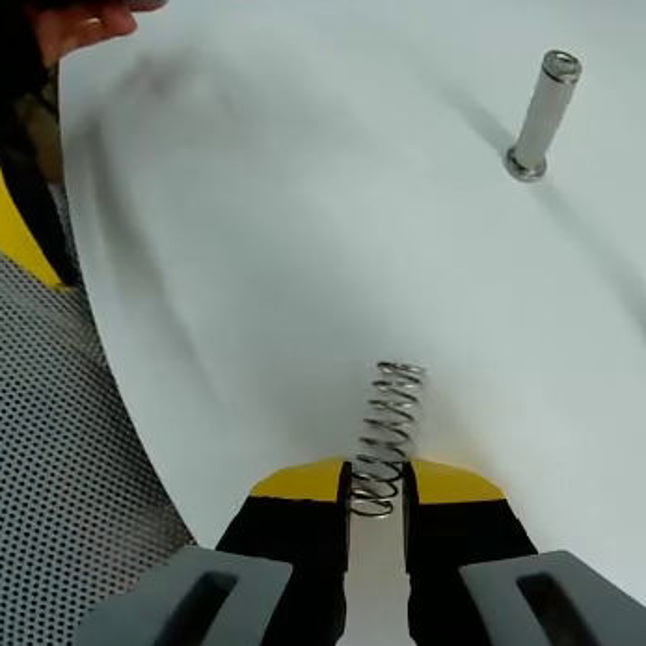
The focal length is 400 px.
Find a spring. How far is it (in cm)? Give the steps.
Position in the image: (391, 419)
Endpoints: (364, 434), (411, 446)
Apparent size = √((411 - 364)² + (446 - 434)²) = 49 px
True size ≈ 1.6 cm
Distance from the camera = focal length · true size / apparent size = 400 · 1.6 / 49 = 13.1 cm
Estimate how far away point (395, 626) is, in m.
0.104
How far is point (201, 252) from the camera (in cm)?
15.0
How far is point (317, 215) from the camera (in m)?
0.146
